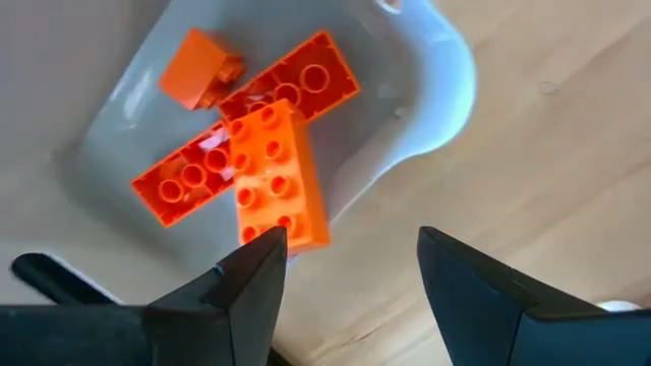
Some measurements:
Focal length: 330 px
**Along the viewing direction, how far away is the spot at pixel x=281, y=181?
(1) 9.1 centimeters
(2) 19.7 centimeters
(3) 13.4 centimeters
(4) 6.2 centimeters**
3

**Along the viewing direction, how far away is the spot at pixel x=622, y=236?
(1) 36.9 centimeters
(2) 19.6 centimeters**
2

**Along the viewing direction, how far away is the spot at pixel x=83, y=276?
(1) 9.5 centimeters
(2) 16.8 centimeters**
2

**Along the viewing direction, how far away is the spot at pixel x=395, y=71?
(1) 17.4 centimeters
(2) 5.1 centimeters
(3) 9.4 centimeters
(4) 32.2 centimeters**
1

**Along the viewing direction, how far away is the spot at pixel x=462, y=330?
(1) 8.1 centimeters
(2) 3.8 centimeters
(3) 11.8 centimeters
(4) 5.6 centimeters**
1

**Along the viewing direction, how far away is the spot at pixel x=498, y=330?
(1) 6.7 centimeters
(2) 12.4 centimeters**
1

